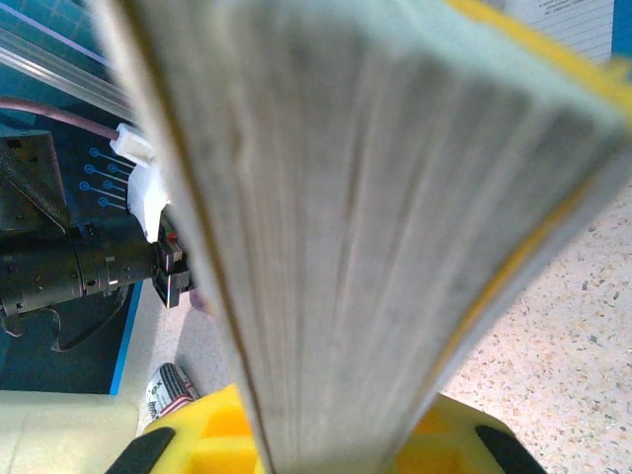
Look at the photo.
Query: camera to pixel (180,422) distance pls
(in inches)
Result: The distance from the camera to pixel (180,422) is 2.5 inches.
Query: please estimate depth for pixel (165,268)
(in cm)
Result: The distance from the camera to pixel (165,268) is 30.7 centimeters.
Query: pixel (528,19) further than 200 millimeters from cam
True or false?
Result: true
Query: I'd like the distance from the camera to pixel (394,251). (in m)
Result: In this image, the depth of pixel (394,251) is roughly 0.053 meters.
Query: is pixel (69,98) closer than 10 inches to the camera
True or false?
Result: false
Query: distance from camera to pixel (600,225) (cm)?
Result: Pixel (600,225) sits 23.7 centimeters from the camera.
